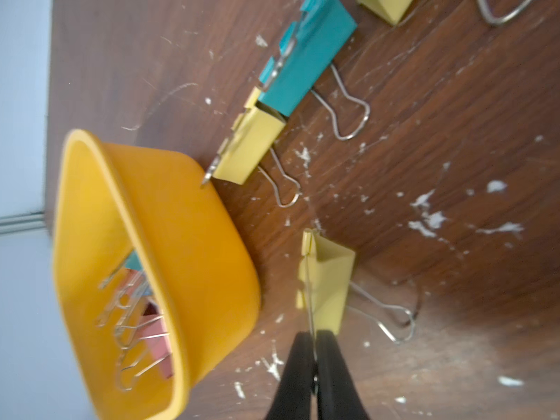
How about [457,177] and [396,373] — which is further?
[396,373]

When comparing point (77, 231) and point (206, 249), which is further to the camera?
point (77, 231)

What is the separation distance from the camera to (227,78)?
0.165m

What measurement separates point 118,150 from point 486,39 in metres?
0.175

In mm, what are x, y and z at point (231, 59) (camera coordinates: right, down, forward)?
(-31, -93, 161)

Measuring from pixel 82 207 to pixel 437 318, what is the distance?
0.888 feet

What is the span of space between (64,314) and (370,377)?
0.316 m

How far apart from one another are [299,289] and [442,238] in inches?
3.34

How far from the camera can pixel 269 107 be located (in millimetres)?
128

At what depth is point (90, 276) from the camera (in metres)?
0.293

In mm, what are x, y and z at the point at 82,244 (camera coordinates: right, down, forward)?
(-201, 34, 263)

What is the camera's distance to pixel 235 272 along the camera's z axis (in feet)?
0.484

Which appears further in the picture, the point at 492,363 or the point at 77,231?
the point at 77,231

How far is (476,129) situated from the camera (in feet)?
0.270

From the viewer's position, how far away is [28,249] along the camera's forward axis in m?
0.667

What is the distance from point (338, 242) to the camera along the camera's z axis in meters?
0.125

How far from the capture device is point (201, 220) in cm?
14.8
